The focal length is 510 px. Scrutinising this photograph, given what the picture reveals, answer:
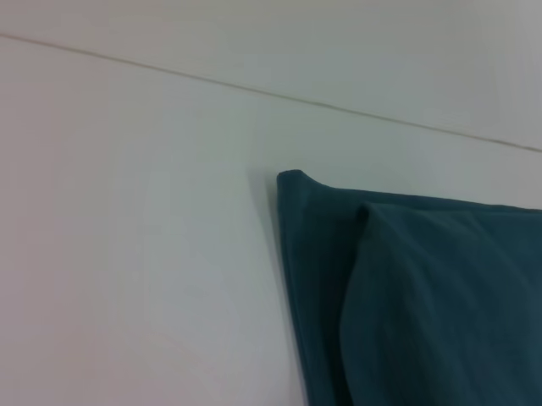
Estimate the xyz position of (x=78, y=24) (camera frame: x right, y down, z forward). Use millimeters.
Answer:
(-102, -99, 285)

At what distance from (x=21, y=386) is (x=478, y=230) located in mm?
238

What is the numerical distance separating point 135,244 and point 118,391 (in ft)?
0.201

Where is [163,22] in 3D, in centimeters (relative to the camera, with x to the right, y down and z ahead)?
(-6.1, -11.1, 31.2)

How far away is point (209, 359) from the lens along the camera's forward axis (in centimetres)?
20.8

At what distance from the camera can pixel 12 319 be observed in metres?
0.189

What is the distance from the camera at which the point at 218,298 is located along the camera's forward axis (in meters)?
0.224

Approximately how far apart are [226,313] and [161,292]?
29 mm

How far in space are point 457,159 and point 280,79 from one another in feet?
0.420

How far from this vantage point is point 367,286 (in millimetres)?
240

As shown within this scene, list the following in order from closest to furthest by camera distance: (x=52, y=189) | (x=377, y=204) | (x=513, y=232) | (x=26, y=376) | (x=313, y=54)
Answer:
(x=26, y=376) → (x=52, y=189) → (x=377, y=204) → (x=513, y=232) → (x=313, y=54)

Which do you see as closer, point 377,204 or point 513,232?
point 377,204

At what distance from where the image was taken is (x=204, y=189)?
0.832 feet

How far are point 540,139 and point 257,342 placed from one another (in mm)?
295

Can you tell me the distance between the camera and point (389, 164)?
0.315 metres

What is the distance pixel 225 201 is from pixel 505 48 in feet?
1.112

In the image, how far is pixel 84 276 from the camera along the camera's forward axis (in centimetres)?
20.8

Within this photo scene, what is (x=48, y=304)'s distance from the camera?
0.645 feet

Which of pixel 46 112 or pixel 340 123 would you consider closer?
pixel 46 112

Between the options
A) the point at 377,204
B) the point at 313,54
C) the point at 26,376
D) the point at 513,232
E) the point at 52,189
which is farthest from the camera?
the point at 313,54

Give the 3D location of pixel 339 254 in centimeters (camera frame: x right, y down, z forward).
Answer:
(3.7, 2.4, 25.6)

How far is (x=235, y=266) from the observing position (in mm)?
236

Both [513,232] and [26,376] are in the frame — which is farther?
[513,232]
